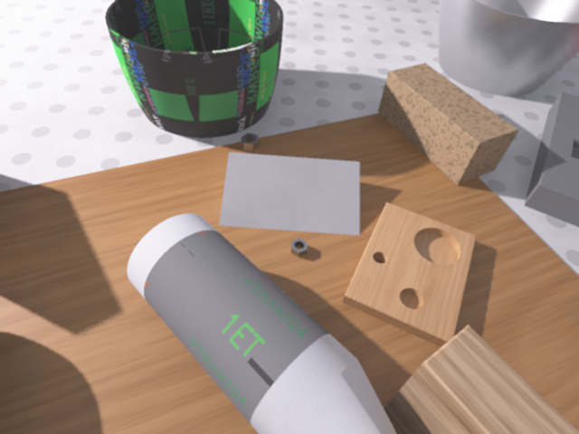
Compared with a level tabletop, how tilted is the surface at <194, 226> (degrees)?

28 deg

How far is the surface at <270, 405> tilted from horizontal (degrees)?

47 deg

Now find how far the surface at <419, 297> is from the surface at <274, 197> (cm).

11.0 cm

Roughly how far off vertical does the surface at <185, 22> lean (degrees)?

6 deg

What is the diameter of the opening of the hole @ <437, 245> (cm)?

2.9 cm

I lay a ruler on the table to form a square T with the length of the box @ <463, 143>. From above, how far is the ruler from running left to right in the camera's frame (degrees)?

31 deg

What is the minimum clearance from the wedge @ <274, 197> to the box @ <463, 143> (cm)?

6.8 cm

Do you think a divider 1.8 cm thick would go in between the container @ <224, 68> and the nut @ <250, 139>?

nope

